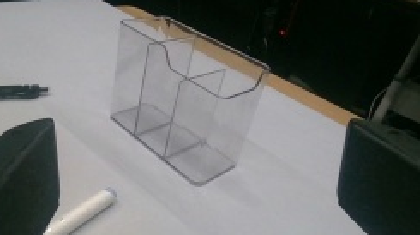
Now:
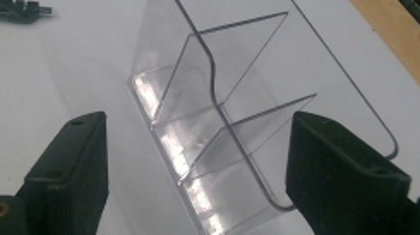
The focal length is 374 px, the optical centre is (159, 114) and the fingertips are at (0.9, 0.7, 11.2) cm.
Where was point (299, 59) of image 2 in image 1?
[211, 56]
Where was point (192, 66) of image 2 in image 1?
[154, 61]
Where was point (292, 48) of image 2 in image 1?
[205, 53]
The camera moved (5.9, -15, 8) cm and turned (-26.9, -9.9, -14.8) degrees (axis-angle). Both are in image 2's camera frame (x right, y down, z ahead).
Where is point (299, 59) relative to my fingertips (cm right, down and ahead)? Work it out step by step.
Match in image 1: (211, 56)
Lens distortion: small
Without the rotation = (211, 56) rotated by (26.9, 9.9, 14.8) degrees = (342, -130)
Parallax in y = -130 - 59 = -189 px
Pixels from centre = -130 - 114 = -244 px
Depth = (focal length * move down - pixels from centre * move ahead) / parallax = (374 * (-15) - (-244) * 8) / (-189) = (-5610 - (-1952)) / (-189) = -3658 / (-189) = 19.4 cm
Right of the camera = (x - centre x) * depth / focal length = (299 - 159) * 19.4 / 374 = 7.3 cm
Down from the camera = (y - centre y) * depth / focal length = (59 - 114) * 19.4 / 374 = -2.9 cm
From the fingertips = (right, down, depth) - fingertips = (7.3, -2.9, 19.4) - (0.9, 0.7, 11.2) = (6.4, -3.6, 8.2) cm
Would the fingertips close on that exact spot? no
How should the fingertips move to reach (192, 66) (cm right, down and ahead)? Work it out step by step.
Match in image 1: (154, 61)
Lens distortion: small
Without the rotation = (154, 61) rotated by (26.9, 9.9, 14.8) degrees = (269, -138)
Parallax in y = -138 - 66 = -204 px
Pixels from centre = -138 - 114 = -252 px
Depth = (focal length * move down - pixels from centre * move ahead) / parallax = (374 * (-15) - (-252) * 8) / (-204) = (-5610 - (-2016)) / (-204) = -3594 / (-204) = 17.6 cm
Right of the camera = (x - centre x) * depth / focal length = (192 - 159) * 17.6 / 374 = 1.6 cm
Down from the camera = (y - centre y) * depth / focal length = (66 - 114) * 17.6 / 374 = -2.3 cm
From the fingertips = (right, down, depth) - fingertips = (1.6, -2.3, 17.6) - (0.9, 0.7, 11.2) = (0.7, -3.0, 6.4) cm
Would the fingertips close on that exact spot? no
